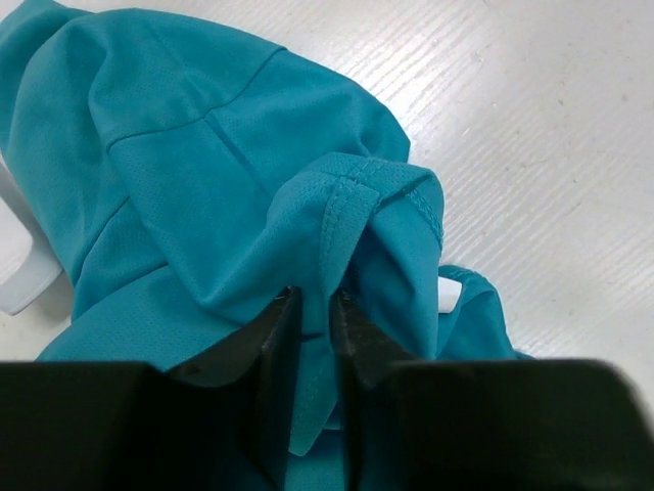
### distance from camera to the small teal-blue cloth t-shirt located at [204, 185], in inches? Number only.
6.3

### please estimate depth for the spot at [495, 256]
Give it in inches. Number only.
6.7

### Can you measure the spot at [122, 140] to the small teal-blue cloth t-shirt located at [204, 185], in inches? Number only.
1.4

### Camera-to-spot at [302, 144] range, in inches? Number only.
6.5

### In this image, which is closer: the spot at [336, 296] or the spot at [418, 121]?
spot at [336, 296]

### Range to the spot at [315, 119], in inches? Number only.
6.4

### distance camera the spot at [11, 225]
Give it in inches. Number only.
6.6

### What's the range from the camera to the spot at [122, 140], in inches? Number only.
6.1

